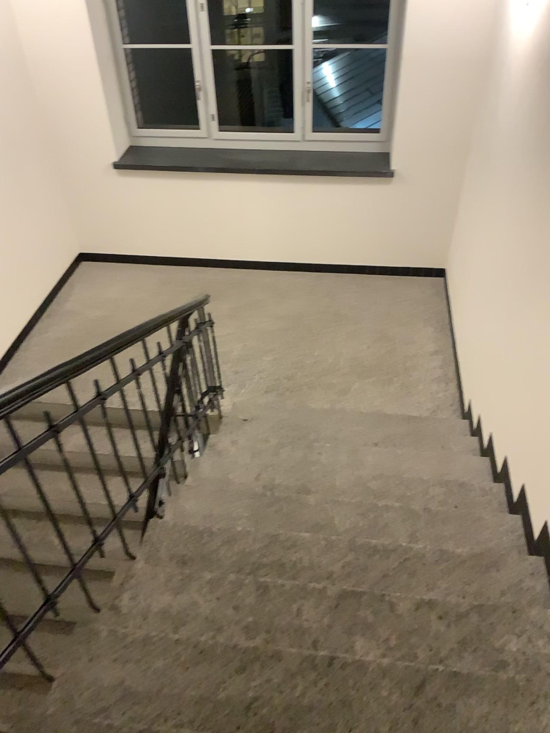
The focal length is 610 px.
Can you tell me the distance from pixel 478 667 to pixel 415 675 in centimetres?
20

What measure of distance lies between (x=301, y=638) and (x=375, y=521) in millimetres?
825

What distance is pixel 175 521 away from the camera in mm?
2578

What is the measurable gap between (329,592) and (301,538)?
0.37 m

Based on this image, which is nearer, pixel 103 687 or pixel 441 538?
pixel 103 687

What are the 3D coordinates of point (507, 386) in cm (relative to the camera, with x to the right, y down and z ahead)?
(120, 14, 313)

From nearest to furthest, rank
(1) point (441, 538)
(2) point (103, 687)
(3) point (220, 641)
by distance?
(2) point (103, 687)
(3) point (220, 641)
(1) point (441, 538)

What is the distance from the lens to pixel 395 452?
3.43 metres

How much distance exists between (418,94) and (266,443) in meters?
2.90

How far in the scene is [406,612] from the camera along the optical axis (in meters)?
2.04

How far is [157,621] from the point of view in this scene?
1942 millimetres

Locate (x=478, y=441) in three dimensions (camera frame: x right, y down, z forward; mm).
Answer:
(1139, 458, 3375)

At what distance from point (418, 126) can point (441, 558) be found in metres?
3.53

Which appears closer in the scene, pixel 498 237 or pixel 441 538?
pixel 441 538

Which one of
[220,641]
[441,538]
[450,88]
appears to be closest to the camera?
[220,641]

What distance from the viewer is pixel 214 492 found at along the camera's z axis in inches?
114

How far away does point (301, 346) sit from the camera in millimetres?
4844

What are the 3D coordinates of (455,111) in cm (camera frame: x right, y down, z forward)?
(138, -188, 461)

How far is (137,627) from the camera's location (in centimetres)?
190

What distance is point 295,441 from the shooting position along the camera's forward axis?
3.57m

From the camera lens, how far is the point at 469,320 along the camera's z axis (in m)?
3.68

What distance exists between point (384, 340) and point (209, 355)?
5.79 feet
